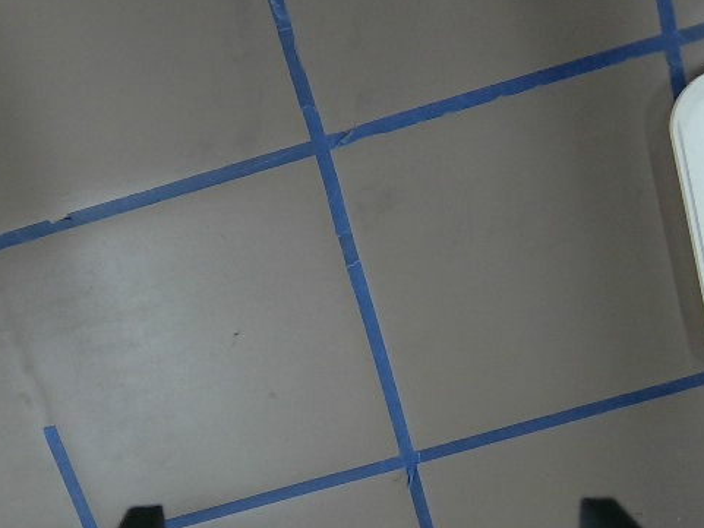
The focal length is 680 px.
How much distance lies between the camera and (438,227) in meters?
0.47

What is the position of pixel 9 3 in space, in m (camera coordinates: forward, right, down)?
(0.420, -0.216, -0.165)

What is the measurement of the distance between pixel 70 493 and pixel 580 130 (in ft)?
1.46

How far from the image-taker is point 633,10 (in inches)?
17.51

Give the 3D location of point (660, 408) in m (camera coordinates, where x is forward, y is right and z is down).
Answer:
(0.507, 0.225, 0.106)

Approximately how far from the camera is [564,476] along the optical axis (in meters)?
0.51

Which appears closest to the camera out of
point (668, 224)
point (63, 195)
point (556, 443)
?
point (63, 195)

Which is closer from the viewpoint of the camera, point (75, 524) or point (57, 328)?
point (57, 328)

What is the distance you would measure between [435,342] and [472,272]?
2.21 inches

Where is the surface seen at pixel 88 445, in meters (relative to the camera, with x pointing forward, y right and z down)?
(0.487, -0.192, 0.133)

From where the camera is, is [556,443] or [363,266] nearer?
[363,266]

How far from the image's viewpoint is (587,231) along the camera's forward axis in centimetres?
47.4

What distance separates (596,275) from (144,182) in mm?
316

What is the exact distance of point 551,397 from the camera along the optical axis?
19.66 inches

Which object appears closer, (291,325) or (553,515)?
(291,325)

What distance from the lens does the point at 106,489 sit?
0.50 meters

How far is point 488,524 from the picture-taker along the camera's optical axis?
0.52m

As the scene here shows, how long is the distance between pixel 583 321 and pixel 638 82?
0.16 m

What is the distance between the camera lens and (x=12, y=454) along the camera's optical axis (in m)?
0.48

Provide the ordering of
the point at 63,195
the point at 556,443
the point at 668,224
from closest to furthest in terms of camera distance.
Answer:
the point at 63,195 → the point at 668,224 → the point at 556,443

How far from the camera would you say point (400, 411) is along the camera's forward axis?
0.49m

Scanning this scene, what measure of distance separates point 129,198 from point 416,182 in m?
0.19

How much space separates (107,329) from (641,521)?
1.388ft
